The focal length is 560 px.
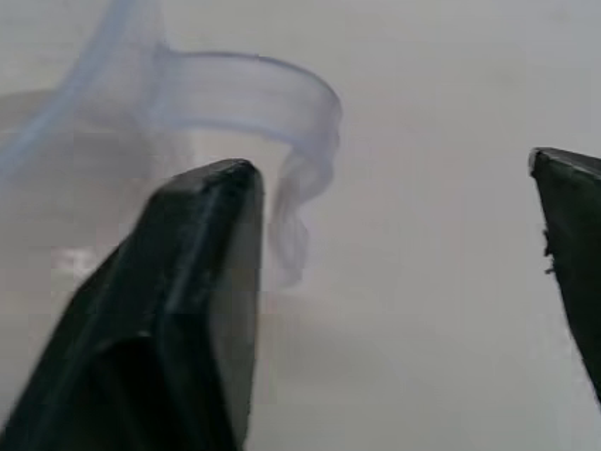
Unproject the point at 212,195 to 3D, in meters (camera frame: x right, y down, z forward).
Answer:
(-0.011, -0.004, 0.073)

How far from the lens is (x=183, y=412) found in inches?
2.49

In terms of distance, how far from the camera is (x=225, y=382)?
0.07 metres

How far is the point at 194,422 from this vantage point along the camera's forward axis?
6.5 centimetres

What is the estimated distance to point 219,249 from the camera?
0.07 metres

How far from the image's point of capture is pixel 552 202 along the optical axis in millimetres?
89

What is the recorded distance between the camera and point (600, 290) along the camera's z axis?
0.07 metres

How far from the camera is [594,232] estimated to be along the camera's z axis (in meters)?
0.07

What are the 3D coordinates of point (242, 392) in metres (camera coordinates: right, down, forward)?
(-0.007, 0.022, 0.074)

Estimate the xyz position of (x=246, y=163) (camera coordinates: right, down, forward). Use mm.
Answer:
(-8, -10, 87)

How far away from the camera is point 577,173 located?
0.258ft

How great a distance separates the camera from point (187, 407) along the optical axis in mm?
63
